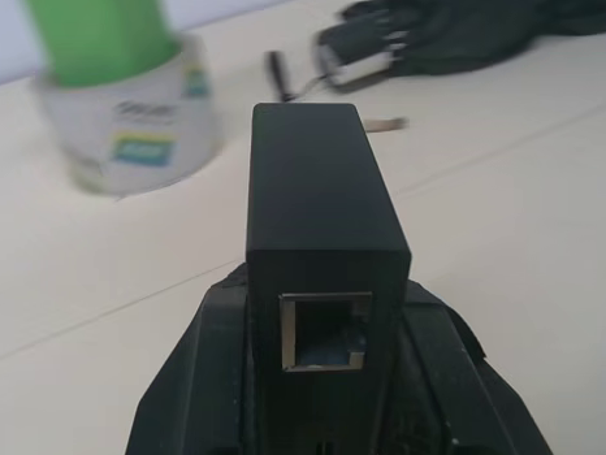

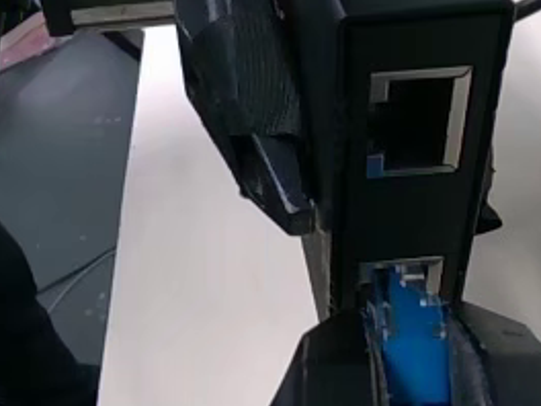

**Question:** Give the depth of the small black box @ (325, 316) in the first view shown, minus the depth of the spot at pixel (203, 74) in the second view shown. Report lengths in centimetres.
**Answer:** -4.2cm.

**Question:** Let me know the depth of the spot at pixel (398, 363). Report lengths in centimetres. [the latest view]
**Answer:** 8.3cm.

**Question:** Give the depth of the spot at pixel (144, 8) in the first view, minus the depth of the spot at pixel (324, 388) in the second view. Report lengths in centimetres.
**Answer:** 16.0cm.

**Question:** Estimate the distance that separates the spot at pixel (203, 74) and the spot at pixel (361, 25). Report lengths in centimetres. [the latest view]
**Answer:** 3.3cm.

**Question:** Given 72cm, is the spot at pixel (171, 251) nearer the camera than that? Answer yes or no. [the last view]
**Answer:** Yes.

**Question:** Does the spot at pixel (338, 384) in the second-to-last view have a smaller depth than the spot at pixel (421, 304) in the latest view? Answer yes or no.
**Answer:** Yes.

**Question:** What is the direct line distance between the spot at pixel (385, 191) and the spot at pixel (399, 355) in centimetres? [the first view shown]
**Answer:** 2.3cm.

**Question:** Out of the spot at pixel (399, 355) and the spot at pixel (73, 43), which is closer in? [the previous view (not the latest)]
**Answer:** The spot at pixel (399, 355).

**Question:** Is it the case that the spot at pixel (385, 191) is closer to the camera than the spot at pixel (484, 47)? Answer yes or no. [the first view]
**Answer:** Yes.

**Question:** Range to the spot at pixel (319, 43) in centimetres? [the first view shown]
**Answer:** 33.9cm.

